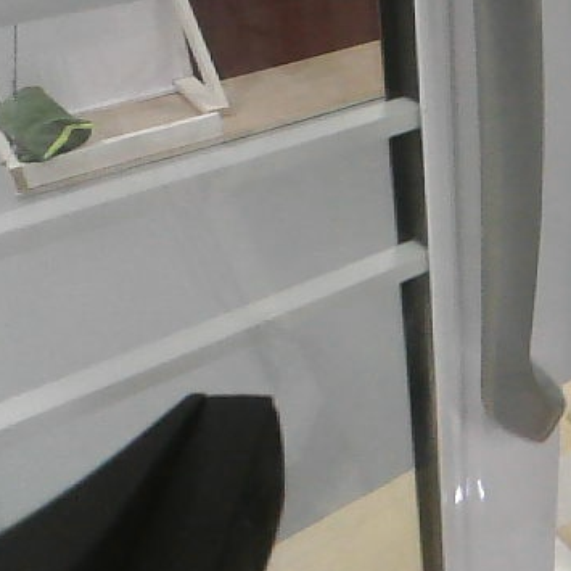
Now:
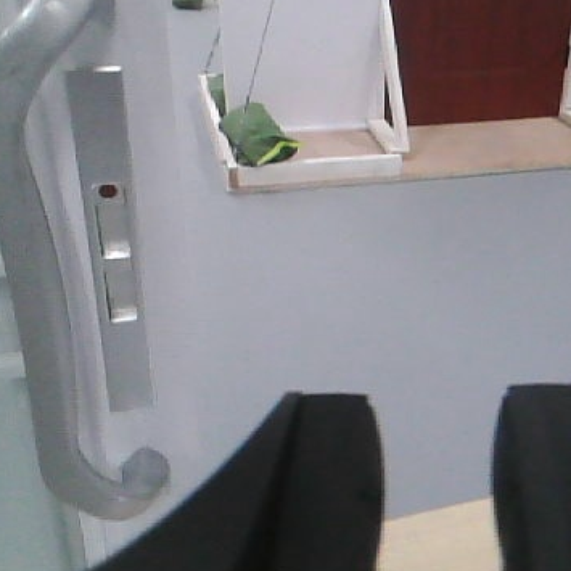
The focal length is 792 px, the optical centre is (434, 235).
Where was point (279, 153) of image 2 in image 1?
[69, 139]
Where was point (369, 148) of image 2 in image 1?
[181, 112]
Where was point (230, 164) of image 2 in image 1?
[12, 165]
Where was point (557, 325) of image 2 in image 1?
hidden
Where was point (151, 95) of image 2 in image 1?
out of view
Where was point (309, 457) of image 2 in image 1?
on the gripper
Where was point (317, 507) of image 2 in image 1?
on the gripper
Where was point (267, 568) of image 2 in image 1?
on the gripper
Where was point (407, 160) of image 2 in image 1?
[228, 116]
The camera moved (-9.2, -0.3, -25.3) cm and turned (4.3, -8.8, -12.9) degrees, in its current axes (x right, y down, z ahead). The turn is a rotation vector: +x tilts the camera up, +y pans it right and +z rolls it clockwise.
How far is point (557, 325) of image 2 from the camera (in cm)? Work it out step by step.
Match in image 1: hidden, so can't triangulate
Estimated depth ≈ 208.4 cm
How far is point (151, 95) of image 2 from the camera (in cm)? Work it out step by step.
Match in image 1: out of view, so can't triangulate
Estimated depth ≈ 41.6 cm
